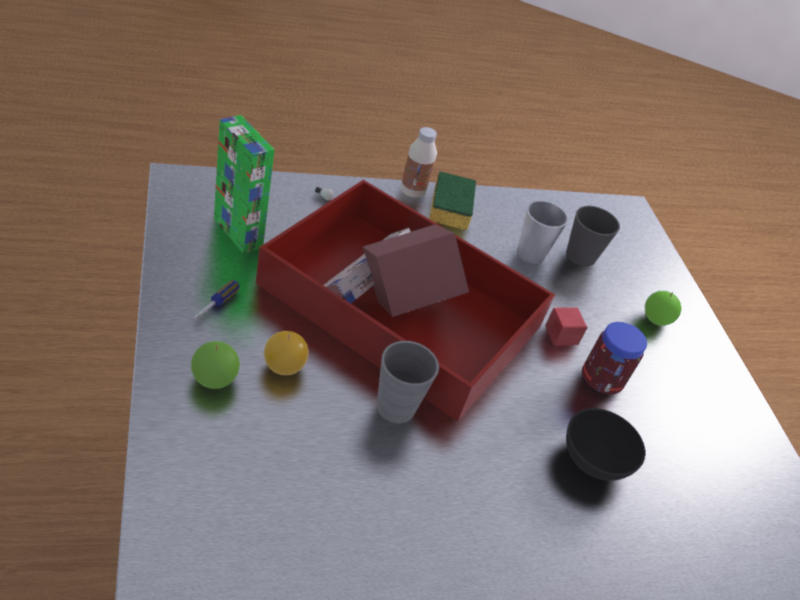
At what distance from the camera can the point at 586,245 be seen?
1.42 meters

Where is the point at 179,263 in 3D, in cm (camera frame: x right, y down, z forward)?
(-34.0, -5.6, 125.2)

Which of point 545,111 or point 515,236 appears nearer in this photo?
point 515,236

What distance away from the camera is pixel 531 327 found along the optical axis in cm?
124.1

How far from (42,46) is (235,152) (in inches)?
75.25

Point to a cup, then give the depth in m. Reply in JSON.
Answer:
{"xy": [408, 369], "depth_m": 1.124}

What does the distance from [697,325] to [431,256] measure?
53.0 cm

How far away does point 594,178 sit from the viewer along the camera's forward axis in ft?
9.36

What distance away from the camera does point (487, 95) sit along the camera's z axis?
3120 millimetres

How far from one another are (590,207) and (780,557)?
2.116ft

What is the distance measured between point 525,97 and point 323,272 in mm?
2107

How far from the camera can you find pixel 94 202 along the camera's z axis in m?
2.23

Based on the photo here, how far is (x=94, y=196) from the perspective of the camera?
7.386ft

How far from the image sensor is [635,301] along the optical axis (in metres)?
1.41

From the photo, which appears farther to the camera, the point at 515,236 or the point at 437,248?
the point at 515,236

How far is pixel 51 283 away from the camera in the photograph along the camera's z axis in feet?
6.54

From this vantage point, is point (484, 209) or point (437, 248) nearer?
point (437, 248)

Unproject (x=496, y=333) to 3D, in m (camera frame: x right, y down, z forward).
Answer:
(0.152, 0.053, 1.281)
